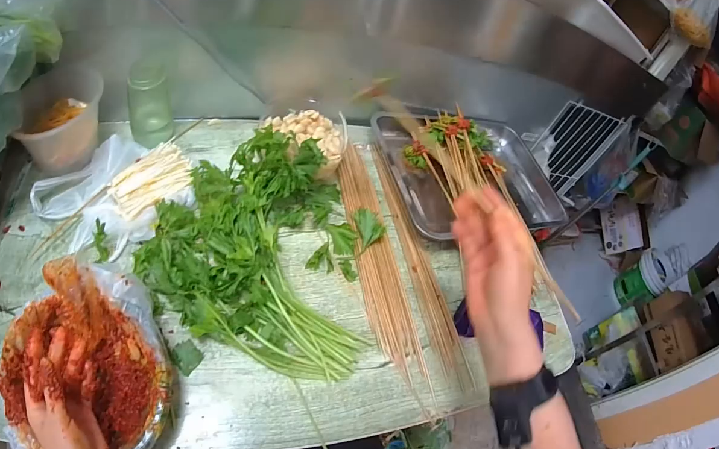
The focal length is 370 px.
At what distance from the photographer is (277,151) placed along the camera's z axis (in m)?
0.506

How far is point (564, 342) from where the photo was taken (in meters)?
0.574

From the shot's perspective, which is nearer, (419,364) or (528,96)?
(419,364)

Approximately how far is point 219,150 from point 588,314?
6.500ft

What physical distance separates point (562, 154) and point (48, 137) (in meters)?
1.234

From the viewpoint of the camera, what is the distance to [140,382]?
13.35 inches

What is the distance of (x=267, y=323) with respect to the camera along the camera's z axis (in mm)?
433

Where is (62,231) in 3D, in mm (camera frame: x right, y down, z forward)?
(-430, 9, 412)

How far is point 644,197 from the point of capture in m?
1.682

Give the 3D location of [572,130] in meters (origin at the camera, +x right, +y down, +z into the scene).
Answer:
(0.600, -0.266, 0.898)

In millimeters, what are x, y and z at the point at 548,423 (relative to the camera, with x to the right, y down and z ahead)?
(185, 194, 291)

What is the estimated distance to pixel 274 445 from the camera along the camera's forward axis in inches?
14.32

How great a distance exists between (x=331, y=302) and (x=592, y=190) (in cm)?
162.3

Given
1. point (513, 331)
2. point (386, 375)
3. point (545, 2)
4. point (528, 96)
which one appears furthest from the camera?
point (528, 96)

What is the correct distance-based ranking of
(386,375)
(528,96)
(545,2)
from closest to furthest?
(386,375) → (545,2) → (528,96)

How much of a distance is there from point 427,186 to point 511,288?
1.484ft

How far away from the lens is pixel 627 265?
1903 millimetres

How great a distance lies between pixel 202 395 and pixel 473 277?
1.094 feet

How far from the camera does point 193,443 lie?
33.3cm

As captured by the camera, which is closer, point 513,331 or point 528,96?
point 513,331

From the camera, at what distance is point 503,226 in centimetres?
34.3

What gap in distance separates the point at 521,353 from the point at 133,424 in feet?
1.354

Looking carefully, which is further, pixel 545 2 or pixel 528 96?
pixel 528 96
